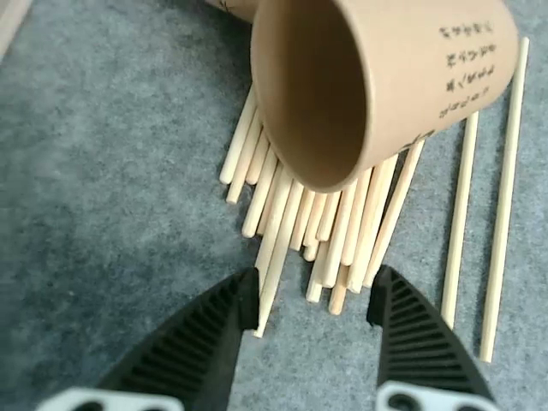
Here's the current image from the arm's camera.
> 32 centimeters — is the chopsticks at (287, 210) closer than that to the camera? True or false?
True
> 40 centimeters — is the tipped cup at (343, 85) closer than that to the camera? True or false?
True
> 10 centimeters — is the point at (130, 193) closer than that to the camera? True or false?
False
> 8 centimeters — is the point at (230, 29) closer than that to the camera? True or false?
False
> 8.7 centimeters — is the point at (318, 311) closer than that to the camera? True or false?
False
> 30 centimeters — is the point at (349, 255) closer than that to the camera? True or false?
True
